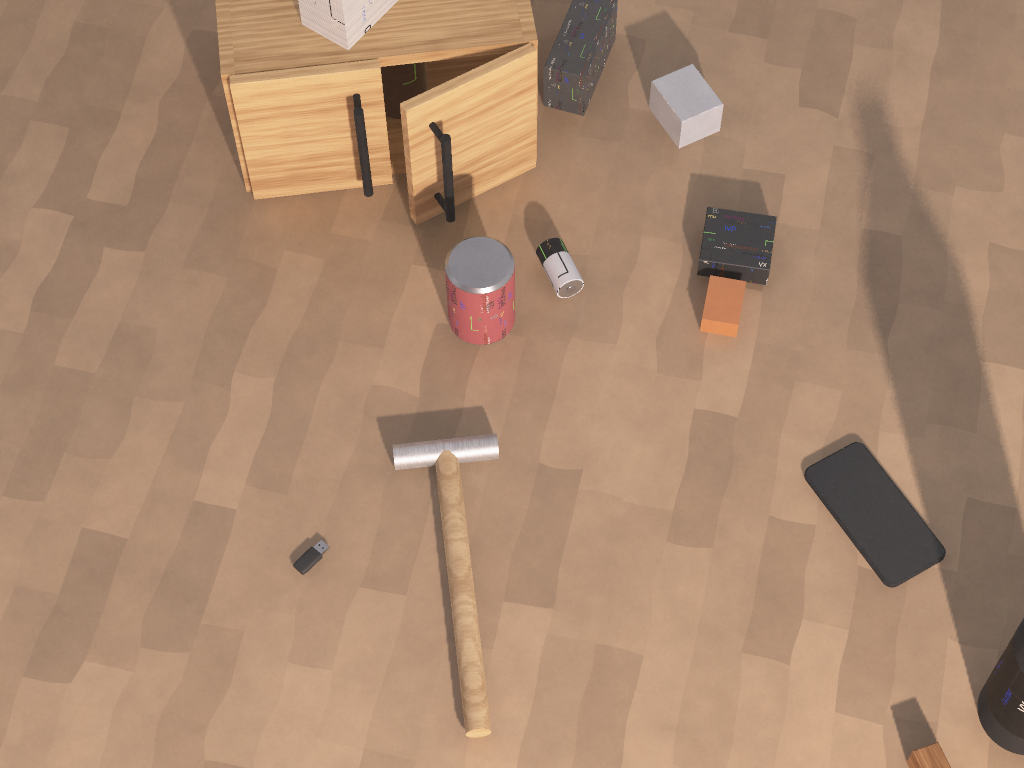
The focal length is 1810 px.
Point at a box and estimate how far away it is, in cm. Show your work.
Position in the image: (737, 245)
Edges: (702, 240), (771, 250)
Size in the image = √((771 - 702)² + (250 - 240)²) = 70 px
Real size ≈ 7.7 cm
Distance from the camera = focal length × real size / size in the image = 1810 × 7.7 / 70 = 199.1 cm
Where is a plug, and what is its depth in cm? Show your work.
Position in the image: (310, 557)
Edges: (298, 571), (325, 543)
Size in the image = √((325 - 298)² + (571 - 543)²) = 39 px
Real size ≈ 4.0 cm
Distance from the camera = focal length × real size / size in the image = 1810 × 4.0 / 39 = 185.6 cm
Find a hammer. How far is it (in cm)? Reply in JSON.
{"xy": [458, 559], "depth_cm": 183.5}
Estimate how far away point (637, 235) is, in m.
2.069
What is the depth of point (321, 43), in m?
1.949
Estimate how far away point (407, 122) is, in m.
1.916
